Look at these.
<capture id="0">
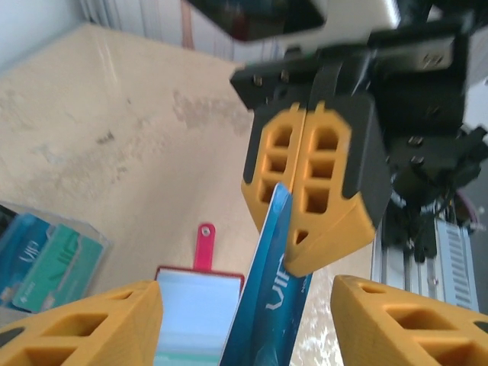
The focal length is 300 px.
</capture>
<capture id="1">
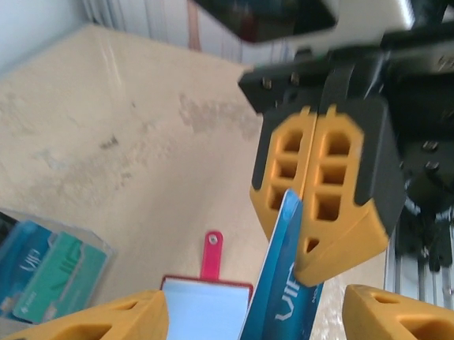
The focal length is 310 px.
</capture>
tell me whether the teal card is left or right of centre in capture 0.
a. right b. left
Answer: b
